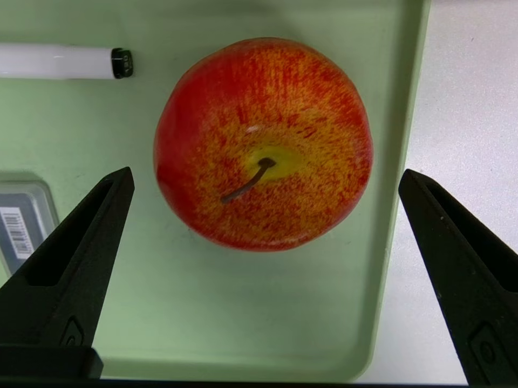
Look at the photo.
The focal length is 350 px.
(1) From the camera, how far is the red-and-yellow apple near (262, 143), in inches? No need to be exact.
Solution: 4 in
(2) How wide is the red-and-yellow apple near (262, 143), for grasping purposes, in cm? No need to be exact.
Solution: 7 cm
